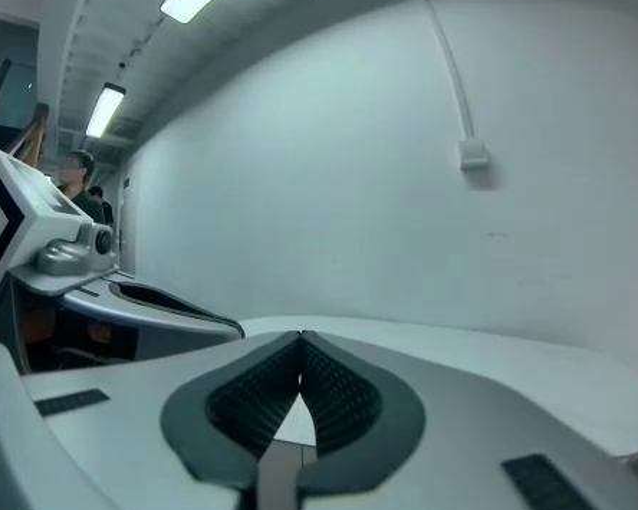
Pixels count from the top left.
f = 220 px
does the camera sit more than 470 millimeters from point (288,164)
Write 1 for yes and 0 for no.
1
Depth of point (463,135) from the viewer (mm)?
616 millimeters.
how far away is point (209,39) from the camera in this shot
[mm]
1072 millimeters.
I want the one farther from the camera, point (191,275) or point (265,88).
Point (191,275).
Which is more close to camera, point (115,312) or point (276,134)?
Point (115,312).
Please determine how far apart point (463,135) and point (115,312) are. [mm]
921 millimeters.
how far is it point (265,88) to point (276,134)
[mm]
354 millimeters.
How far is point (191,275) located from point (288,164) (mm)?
1113 millimeters.
